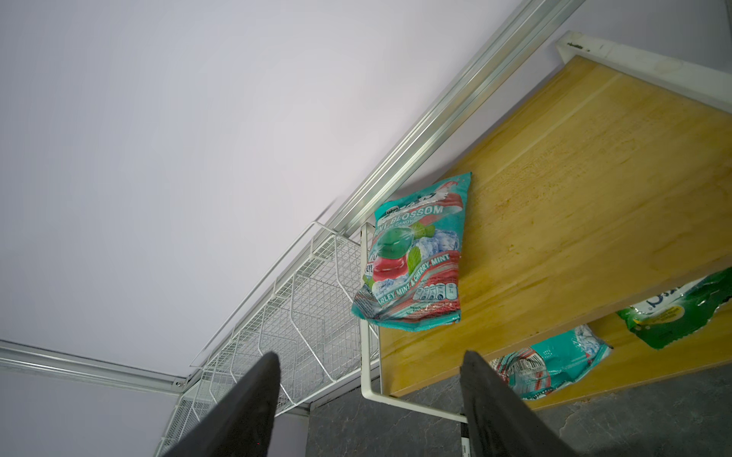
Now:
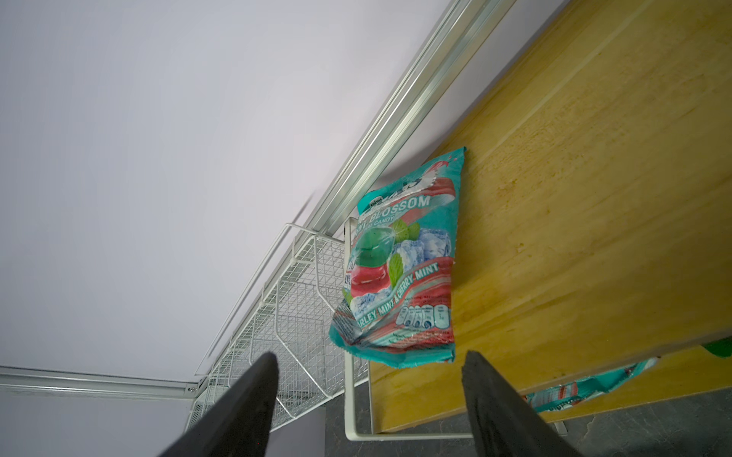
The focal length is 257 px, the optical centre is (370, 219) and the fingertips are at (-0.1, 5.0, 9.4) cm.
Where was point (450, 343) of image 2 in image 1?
[457, 310]
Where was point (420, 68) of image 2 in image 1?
[438, 111]
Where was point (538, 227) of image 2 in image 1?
[524, 233]
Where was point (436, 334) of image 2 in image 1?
[446, 304]
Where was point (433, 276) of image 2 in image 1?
[445, 263]
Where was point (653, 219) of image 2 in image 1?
[599, 228]
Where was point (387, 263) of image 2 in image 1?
[407, 254]
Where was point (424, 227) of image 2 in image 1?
[438, 228]
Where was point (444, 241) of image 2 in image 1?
[454, 239]
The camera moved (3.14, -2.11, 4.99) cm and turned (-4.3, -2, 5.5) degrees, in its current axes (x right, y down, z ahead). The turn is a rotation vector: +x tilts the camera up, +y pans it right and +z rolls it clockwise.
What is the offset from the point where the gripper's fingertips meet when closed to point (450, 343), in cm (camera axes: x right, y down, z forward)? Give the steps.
Same point in image 1: (457, 310)
Lens distortion: small
Corrected for the turn = (457, 310) rotated by (4.3, 2, -5.5) degrees = (472, 281)
Parallax in y = 281 - 343 = -62 px
Pixels from centre = 281 - 219 = 62 px
Depth = (focal length × move down - pixels from centre × move ahead) / parallax = (257 × (-2.11) - 62 × 4.99) / (-62) = (-542.27 - 309.38) / (-62) = -851.65 / (-62) = 13.7 cm
Right of the camera ≈ 4.3 cm
Down from the camera ≈ 6.2 cm
Offset = (right, down, depth) - fingertips = (4.3, 6.2, 13.7) - (-0.1, 5.0, 9.4) = (4.4, 1.2, 4.3) cm
Is that point where the fingertips would close? no
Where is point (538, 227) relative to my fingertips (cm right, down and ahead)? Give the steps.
Same point in image 1: (524, 233)
Lens distortion: small
Corrected for the turn = (524, 233) rotated by (4.3, 2, -5.5) degrees = (536, 198)
Parallax in y = 198 - 227 = -29 px
Pixels from centre = 198 - 219 = -21 px
Depth = (focal length × move down - pixels from centre × move ahead) / parallax = (257 × (-2.11) - (-21) × 4.99) / (-29) = (-542.27 - (-104.79)) / (-29) = -437.48 / (-29) = 15.1 cm
Right of the camera = (x - centre x) × depth / focal length = (538 - 370) × 15.1 / 257 = 9.9 cm
Down from the camera = (y - centre y) × depth / focal length = (227 - 219) × 15.1 / 257 = 0.5 cm
Offset = (right, down, depth) - fingertips = (9.9, 0.5, 15.1) - (-0.1, 5.0, 9.4) = (10.0, -4.5, 5.7) cm
Is that point where the fingertips would close? no
